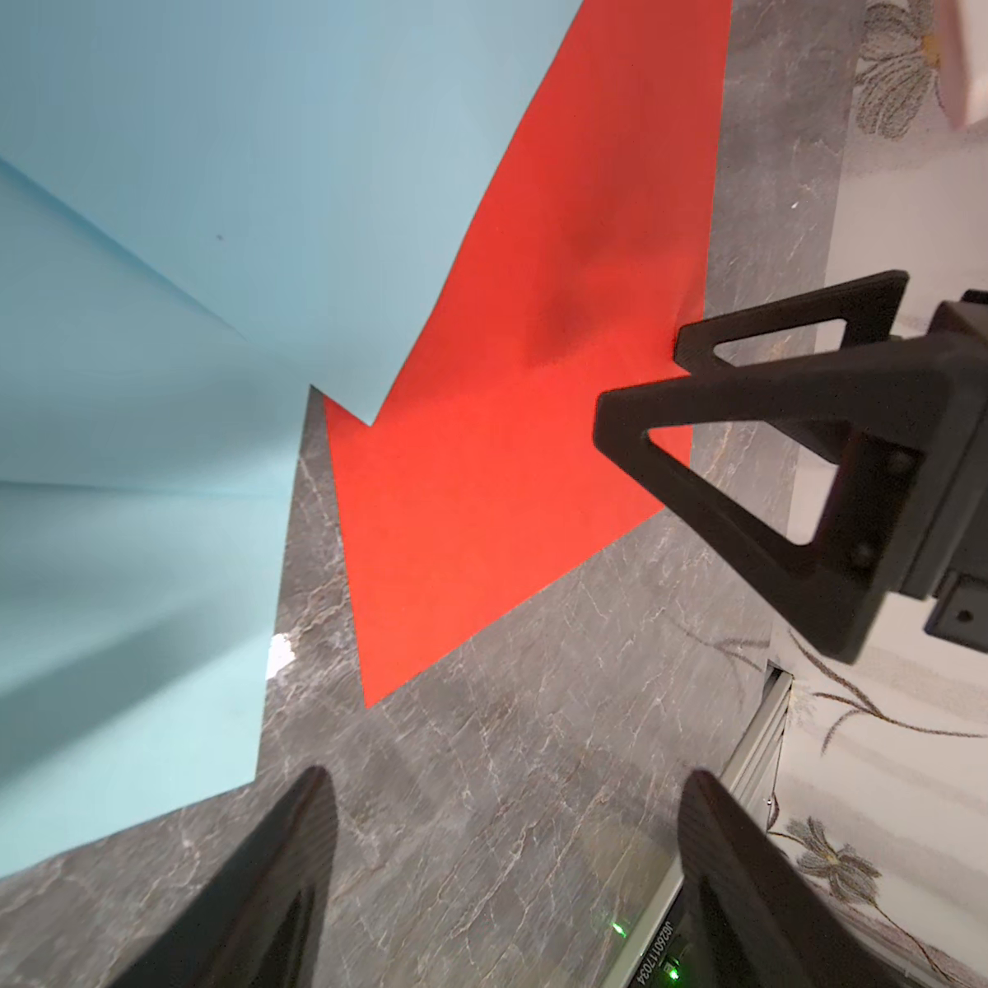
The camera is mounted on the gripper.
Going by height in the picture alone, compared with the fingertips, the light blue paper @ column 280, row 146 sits higher.
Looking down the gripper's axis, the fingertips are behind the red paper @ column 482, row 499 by 0.077 m.
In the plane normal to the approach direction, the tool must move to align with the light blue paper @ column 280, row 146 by 0.038 m left and 0.094 m up.
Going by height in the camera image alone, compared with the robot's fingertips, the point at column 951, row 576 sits higher.
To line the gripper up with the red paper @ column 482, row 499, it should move 0.004 m left and 0.015 m up.
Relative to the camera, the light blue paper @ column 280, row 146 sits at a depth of 0.095 m.
